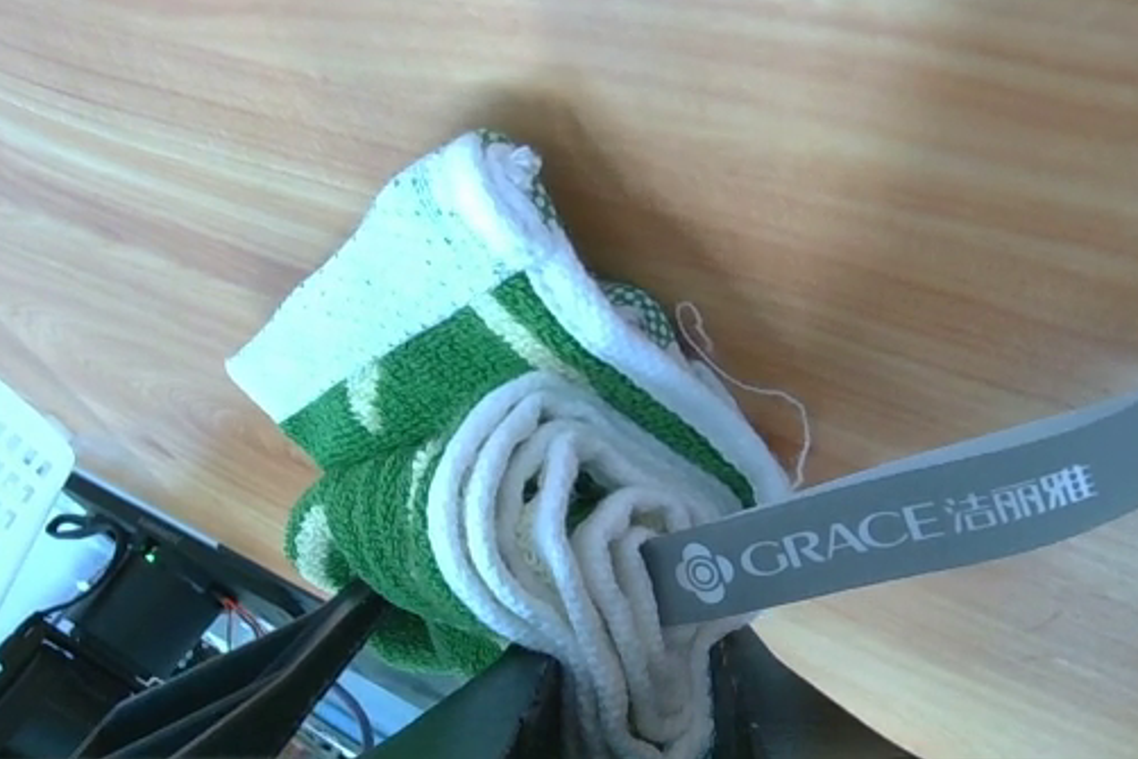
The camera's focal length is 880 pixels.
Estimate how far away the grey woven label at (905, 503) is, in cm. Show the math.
Real span ~ 1.3 cm
Endpoints: (894, 463), (926, 575)
Span in the image = sqrt((926 - 894)**2 + (575 - 463)**2) = 116 px
Distance = focal length * real span / span in the image = 880 * 1.3 / 116 = 9.9 cm
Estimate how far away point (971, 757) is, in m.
0.186
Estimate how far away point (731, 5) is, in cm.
7.8
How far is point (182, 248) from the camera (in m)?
0.183
